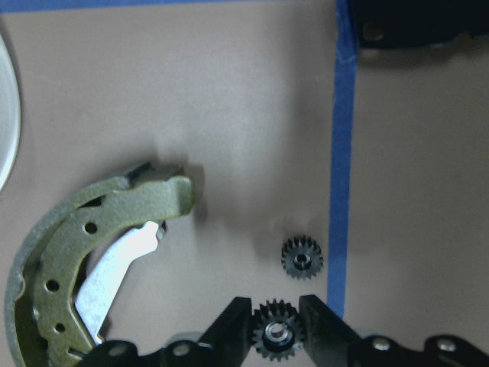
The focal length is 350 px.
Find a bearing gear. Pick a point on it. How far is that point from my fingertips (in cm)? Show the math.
Where the fingertips would meet: pixel (274, 312), depth ≈ 16.0 cm
Bearing gear: pixel (301, 251), depth ≈ 18.5 cm
Forward = object depth - fingertip depth = 18.5 - 16.0 = 2.5 cm
Right of the fingertips ≈ 1.6 cm
Down from the fingertips ≈ -2.3 cm
Straight-line distance = √(forward² + right² + down²) = √(2.5² + 1.6² + (-2.3)²) = 3.8 cm
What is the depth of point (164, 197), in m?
0.167
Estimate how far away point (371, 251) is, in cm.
19.1
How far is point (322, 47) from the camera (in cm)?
16.5
